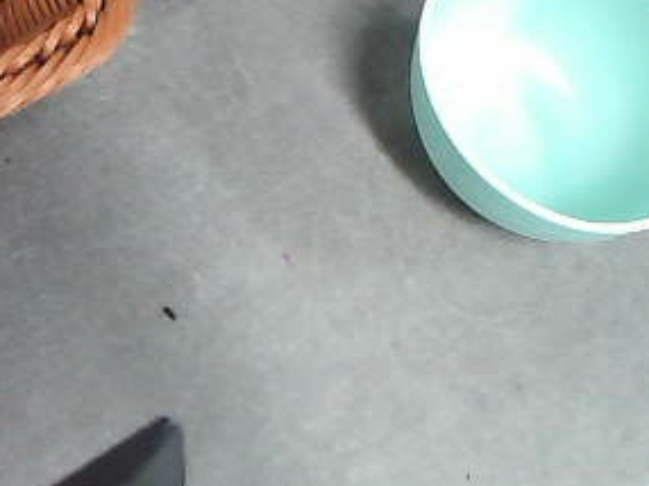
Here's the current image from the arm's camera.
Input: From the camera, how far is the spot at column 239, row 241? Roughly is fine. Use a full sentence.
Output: The spot at column 239, row 241 lies at roughly 0.36m from the camera.
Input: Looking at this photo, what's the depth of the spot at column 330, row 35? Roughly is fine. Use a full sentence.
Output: The spot at column 330, row 35 lies at roughly 0.40m from the camera.
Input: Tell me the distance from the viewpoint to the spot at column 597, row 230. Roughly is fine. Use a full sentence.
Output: From where the picture was taken, the spot at column 597, row 230 is about 0.35m away.
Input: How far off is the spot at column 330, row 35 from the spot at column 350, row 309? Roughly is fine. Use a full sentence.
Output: Between the spot at column 350, row 309 and the spot at column 330, row 35, the distance is 0.11m.
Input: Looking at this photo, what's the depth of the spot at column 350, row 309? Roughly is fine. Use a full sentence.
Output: The range from the camera to the spot at column 350, row 309 is 0.36m.
